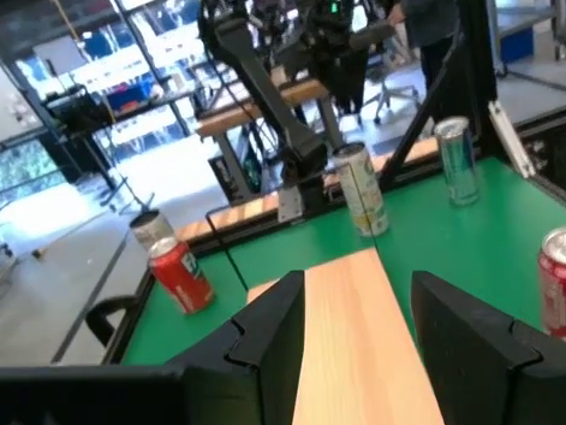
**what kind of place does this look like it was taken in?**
it looks like a bright workshop or robotics lab with big windows and work benches.

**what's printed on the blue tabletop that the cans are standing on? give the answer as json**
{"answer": "the tabletop is green, not blue, and no printing is visible on it"}

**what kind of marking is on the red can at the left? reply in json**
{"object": "red can at the left", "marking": "white lettering"}

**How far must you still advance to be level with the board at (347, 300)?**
That'd be 33.5cm.

